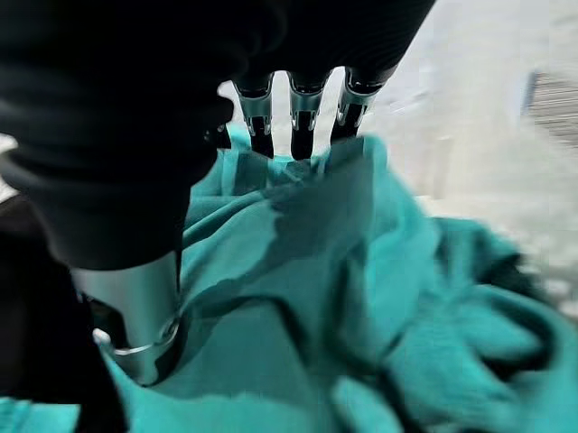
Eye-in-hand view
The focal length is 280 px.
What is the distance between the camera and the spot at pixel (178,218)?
Around 6.2 centimeters.
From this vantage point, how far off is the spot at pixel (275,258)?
Around 10.0 centimeters.
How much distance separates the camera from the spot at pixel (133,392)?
Around 8.7 centimeters.
